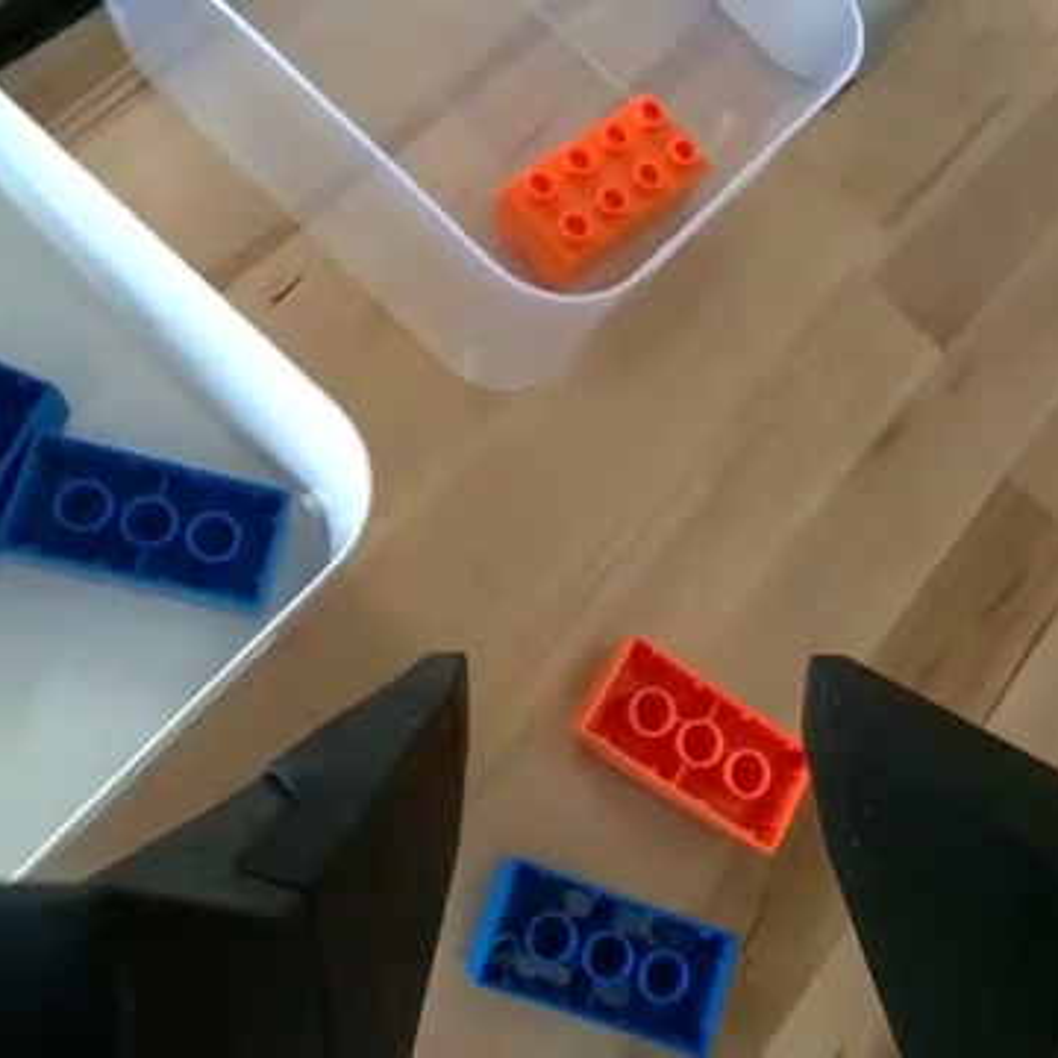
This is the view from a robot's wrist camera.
**Would a 60 mm slot accommodate the blue brick seen at [157, 524] widthwise?**
Yep.

**i wonder if the orange block seen at [621, 174] is wider than 20 mm**
Yep.

**The orange block seen at [621, 174] length? Answer in mm.**
66 mm.

**Ranking the blue brick seen at [157, 524] and the white bin seen at [377, 104] by distance from the camera, which comes out farther?**
The white bin.

**Tell me the distance from the camera to the orange block seen at [621, 174]. Answer in mm.**
299 mm.

